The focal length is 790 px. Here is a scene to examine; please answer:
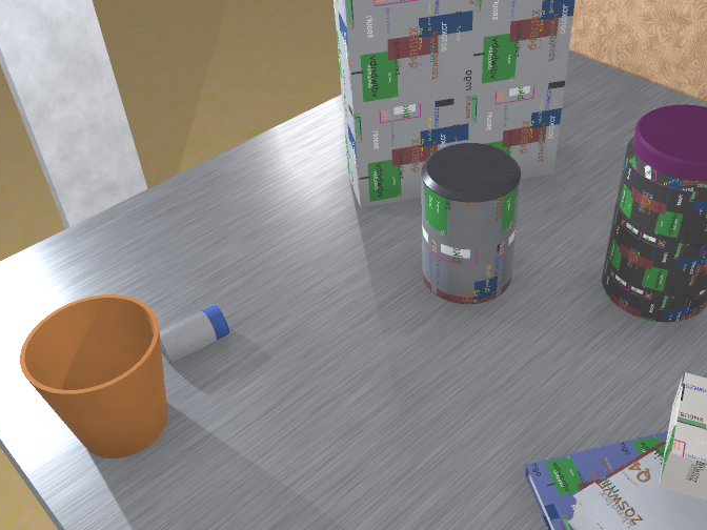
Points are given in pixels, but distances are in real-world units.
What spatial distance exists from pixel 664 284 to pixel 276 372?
29.3cm

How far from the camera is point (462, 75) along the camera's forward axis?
66.2cm

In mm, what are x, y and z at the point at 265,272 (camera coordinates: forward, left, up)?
(673, 75, -7)

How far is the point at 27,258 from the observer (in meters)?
0.71

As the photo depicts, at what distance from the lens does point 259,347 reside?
0.61 meters

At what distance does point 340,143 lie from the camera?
32.19 inches

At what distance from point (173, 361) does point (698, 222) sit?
15.31 inches

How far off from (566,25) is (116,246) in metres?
0.44

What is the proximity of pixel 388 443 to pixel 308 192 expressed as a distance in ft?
0.98

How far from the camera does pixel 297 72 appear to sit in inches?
112.83

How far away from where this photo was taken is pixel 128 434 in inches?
20.60

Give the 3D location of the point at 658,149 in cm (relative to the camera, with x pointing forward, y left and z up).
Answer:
(51.4, -20.2, 7.7)

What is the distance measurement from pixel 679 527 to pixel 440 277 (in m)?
0.26

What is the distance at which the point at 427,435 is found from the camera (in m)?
0.54

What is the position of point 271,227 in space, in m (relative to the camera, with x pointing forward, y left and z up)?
(0.719, 0.074, 0.034)

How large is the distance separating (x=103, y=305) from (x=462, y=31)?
35.0cm

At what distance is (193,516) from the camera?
1.649 feet

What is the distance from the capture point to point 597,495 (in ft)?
1.46
